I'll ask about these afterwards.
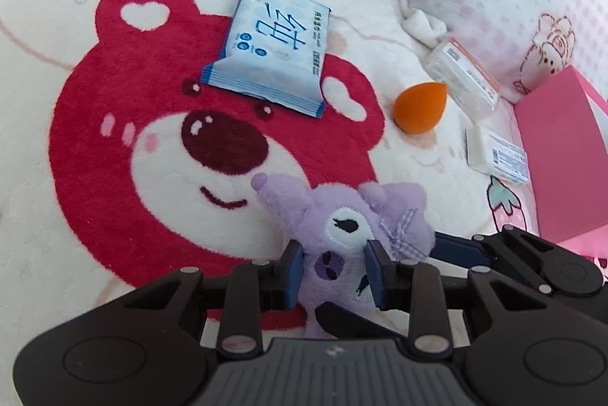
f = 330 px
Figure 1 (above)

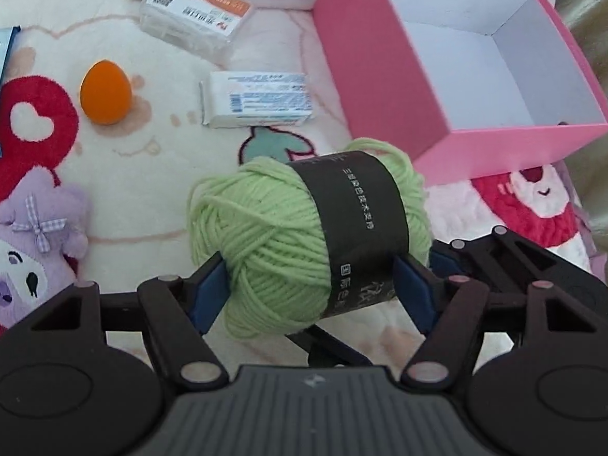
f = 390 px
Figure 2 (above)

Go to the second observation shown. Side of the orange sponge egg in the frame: left.
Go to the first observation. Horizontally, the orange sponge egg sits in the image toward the right.
